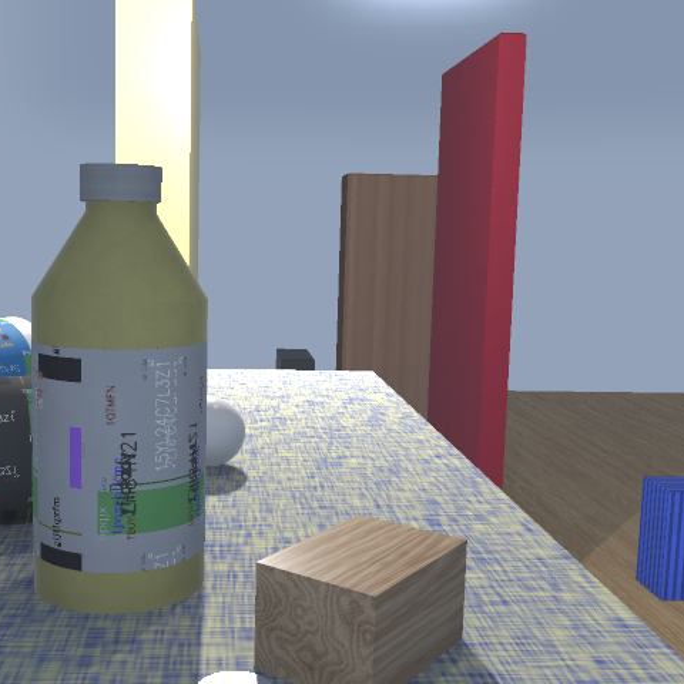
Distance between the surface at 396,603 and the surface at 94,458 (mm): 115
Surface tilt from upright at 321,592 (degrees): 0
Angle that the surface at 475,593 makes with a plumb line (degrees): 90
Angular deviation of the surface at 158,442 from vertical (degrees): 0
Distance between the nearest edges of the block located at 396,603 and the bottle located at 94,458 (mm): 52
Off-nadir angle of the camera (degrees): 83
